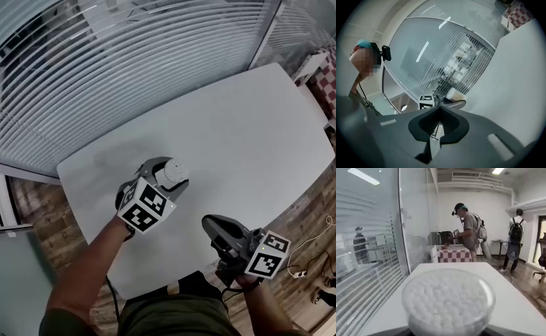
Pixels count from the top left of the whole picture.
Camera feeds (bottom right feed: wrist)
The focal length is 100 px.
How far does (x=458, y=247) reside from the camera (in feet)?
5.931

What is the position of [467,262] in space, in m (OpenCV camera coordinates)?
(0.227, 0.089, 0.839)

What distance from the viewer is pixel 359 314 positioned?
9.15 inches

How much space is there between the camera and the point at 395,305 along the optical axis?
0.331 m

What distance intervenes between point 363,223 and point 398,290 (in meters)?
0.333

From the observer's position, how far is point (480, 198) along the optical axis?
12.920 feet

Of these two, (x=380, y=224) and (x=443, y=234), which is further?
(x=443, y=234)

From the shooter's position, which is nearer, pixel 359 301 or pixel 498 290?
pixel 359 301

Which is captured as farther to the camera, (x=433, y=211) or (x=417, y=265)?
(x=433, y=211)

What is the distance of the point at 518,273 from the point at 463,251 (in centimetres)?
221.6

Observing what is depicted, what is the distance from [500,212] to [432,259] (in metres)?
4.214

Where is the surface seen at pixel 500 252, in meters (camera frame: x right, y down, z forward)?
(2.660, -0.053, 4.201)

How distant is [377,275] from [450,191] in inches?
175.94

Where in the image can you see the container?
[448,302]

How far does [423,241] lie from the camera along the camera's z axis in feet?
3.816

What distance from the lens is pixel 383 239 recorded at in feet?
1.508

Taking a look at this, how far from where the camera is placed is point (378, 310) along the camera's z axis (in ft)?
0.977

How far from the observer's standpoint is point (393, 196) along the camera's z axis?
555mm
